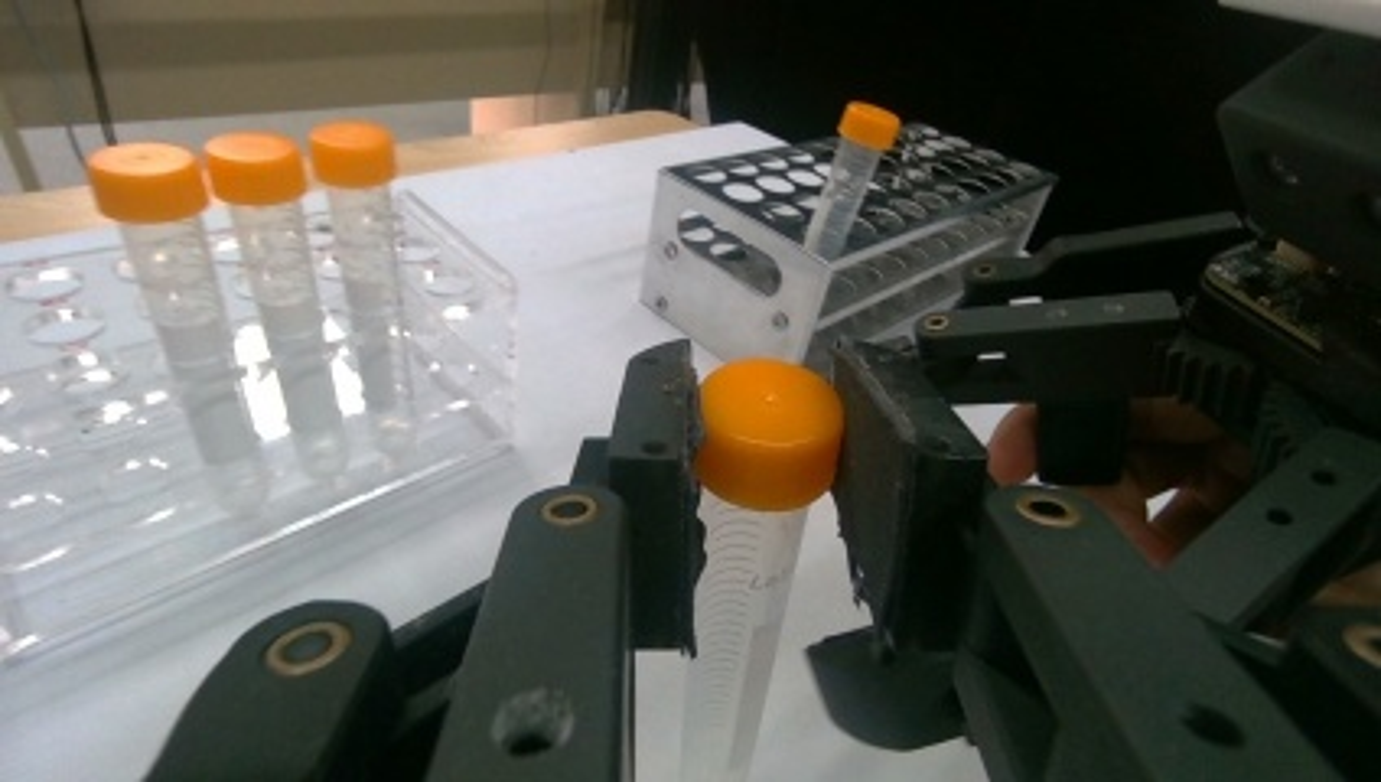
the orange screw cap at pixel (353, 144)_width	2.0 centimetres
the orange-capped tube at pixel (770, 402)/the orange screw cap at pixel (353, 144) closer to camera	the orange-capped tube
